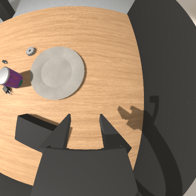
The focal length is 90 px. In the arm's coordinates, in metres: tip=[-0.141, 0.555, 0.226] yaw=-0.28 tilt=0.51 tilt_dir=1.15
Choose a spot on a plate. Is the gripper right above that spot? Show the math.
Plate: at (56, 73)
Where the gripper would land: (80, 108)
Error right in the image ≈ -0.104 m
Error up in the image ≈ 0.147 m
Image right, in the arm's axes = (cos(yaw), sin(yaw)) = (cos(-0.28), sin(-0.28)) = (0.961, -0.276)
Image up, in the arm's axes = (-sin(yaw), cos(yaw)) = (0.276, 0.961)
Move = error right × image right + error up × image up = -0.104 × (0.961, -0.276) + 0.147 × (0.276, 0.961) = (-0.059, 0.170) m
Target = tip + move = (-0.141, 0.555) + (-0.059, 0.170) = (-0.200, 0.725) m
Length of the move = √((-0.059)² + 0.170²) = 0.180 m
Lined up (within 0.02 m)? 0.180 ≥ 0.02, so no
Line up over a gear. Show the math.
Gear: at (30, 51)
Where the gripper would land: (80, 108)
Error right in the image ≈ -0.248 m
Error up in the image ≈ 0.265 m
Image right, in the arm's axes = (cos(yaw), sin(yaw)) = (cos(-0.28), sin(-0.28)) = (0.961, -0.276)
Image up, in the arm's axes = (-sin(yaw), cos(yaw)) = (0.276, 0.961)
Move = error right × image right + error up × image up = -0.248 × (0.961, -0.276) + 0.265 × (0.276, 0.961) = (-0.165, 0.323) m
Target = tip + move = (-0.141, 0.555) + (-0.165, 0.323) = (-0.306, 0.878) m
Length of the move = √((-0.165)² + 0.323²) = 0.363 m
Lined up to begin with (within 0.02 m)? 0.363 ≥ 0.02, so no
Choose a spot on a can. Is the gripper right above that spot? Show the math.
Can: at (9, 78)
Where the gripper would land: (80, 108)
Error right in the image ≈ -0.274 m
Error up in the image ≈ 0.112 m
Image right, in the arm's axes = (cos(yaw), sin(yaw)) = (cos(-0.28), sin(-0.28)) = (0.961, -0.276)
Image up, in the arm's axes = (-sin(yaw), cos(yaw)) = (0.276, 0.961)
Move = error right × image right + error up × image up = -0.274 × (0.961, -0.276) + 0.112 × (0.276, 0.961) = (-0.232, 0.183) m
Target = tip + move = (-0.141, 0.555) + (-0.232, 0.183) = (-0.373, 0.738) m
Length of the move = √((-0.232)² + 0.183²) = 0.295 m
Lined up (within 0.02 m)? 0.295 ≥ 0.02, so no
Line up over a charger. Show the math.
Charger: at (6, 89)
Where the gripper would land: (80, 108)
Error right in the image ≈ -0.356 m
Error up in the image ≈ 0.079 m
Image right, in the arm's axes = (cos(yaw), sin(yaw)) = (cos(-0.28), sin(-0.28)) = (0.961, -0.276)
Image up, in the arm's axes = (-sin(yaw), cos(yaw)) = (0.276, 0.961)
Move = error right × image right + error up × image up = -0.356 × (0.961, -0.276) + 0.079 × (0.276, 0.961) = (-0.320, 0.174) m
Target = tip + move = (-0.141, 0.555) + (-0.320, 0.174) = (-0.461, 0.729) m
Length of the move = √((-0.320)² + 0.174²) = 0.364 m
Lined up to begin with (within 0.02 m)? 0.364 ≥ 0.02, so no
